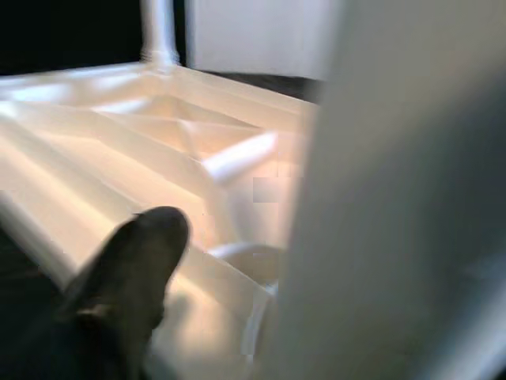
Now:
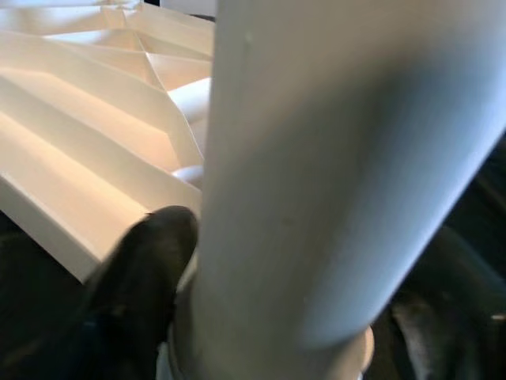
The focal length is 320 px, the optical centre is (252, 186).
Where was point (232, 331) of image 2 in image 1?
out of view
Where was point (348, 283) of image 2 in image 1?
out of view
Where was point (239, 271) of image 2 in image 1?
out of view
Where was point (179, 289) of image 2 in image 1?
out of view
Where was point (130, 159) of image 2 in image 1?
hidden
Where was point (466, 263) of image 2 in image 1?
out of view
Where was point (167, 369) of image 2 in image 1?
out of view
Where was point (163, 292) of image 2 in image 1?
out of view
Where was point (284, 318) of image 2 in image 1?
out of view
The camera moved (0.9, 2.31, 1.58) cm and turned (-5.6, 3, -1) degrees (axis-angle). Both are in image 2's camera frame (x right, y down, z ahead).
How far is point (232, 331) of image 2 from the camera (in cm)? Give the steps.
Match in image 1: out of view, so can't triangulate
Depth ≈ 6.0 cm
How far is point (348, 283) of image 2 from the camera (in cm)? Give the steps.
Match in image 1: out of view, so can't triangulate
Depth ≈ 5.2 cm
